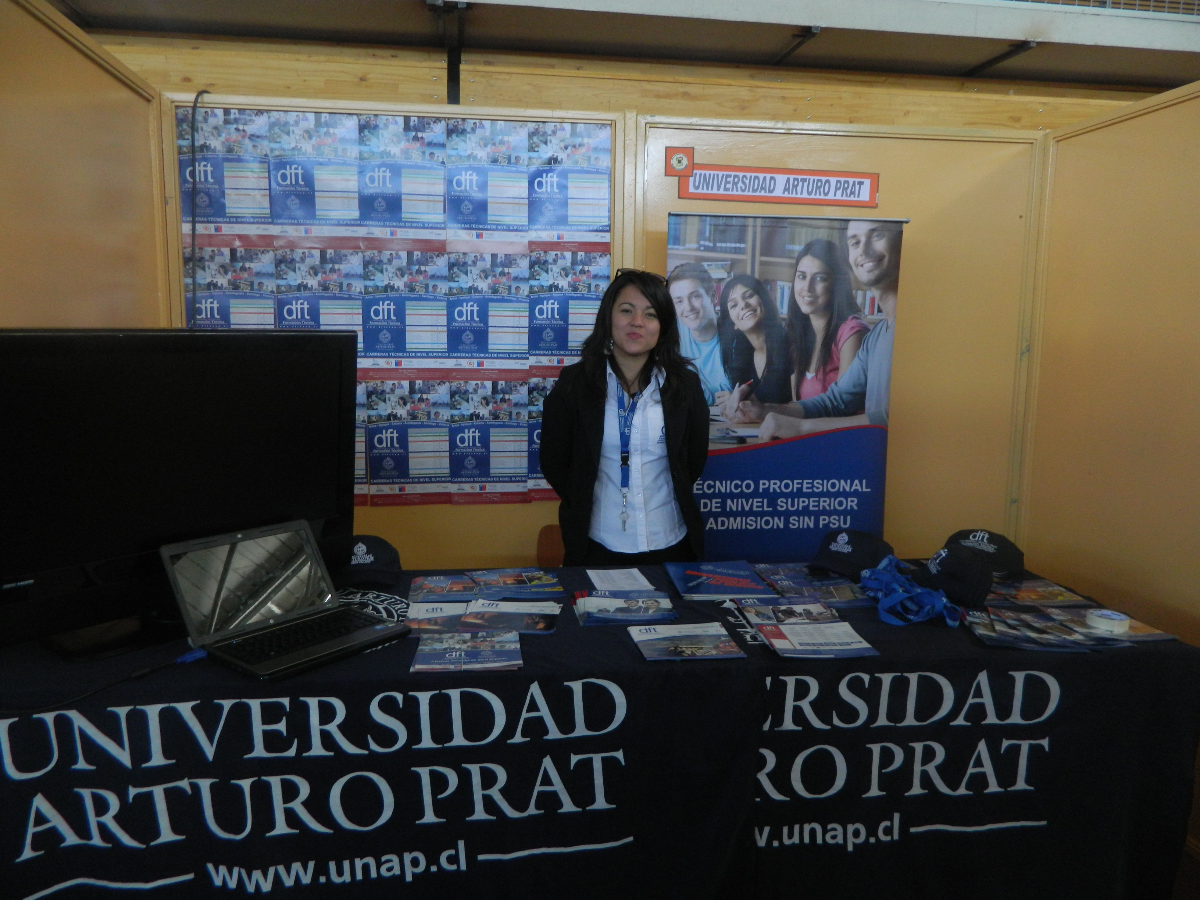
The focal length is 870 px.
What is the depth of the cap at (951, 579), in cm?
217.8
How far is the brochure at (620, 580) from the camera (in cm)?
232.5
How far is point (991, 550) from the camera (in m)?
2.243
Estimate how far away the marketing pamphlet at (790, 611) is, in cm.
203.5
